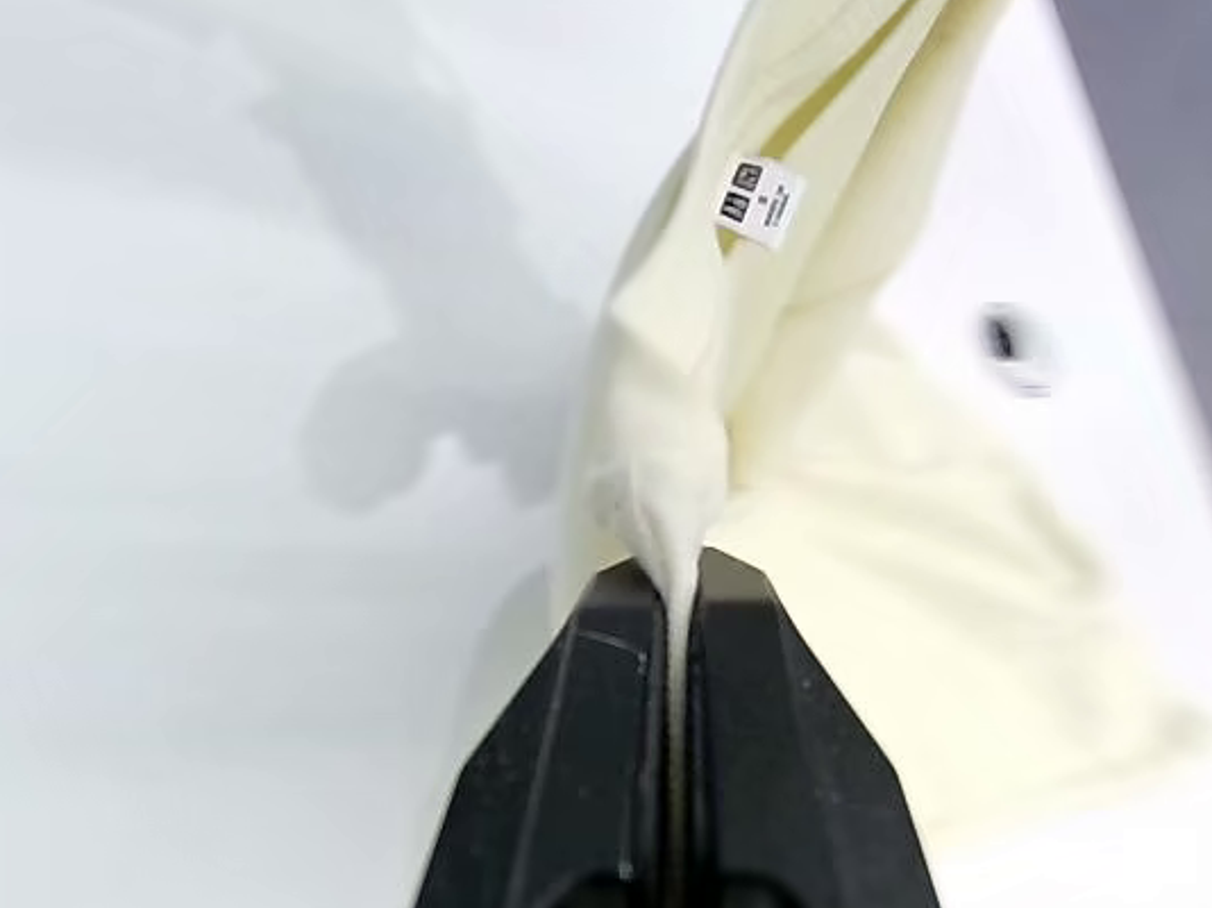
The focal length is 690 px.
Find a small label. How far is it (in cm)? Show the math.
Position in the image: (756, 198)
Opposite edges: (724, 186), (792, 212)
Apparent span = √((792 − 724)² + (212 − 186)²) = 73 px
Actual span ≈ 1.4 cm
Depth = focal length × actual span ÷ apparent span = 690 × 1.4 ÷ 73 = 13.2 cm
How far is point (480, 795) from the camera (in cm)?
6.1
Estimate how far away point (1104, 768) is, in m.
0.31
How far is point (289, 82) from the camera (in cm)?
25.9
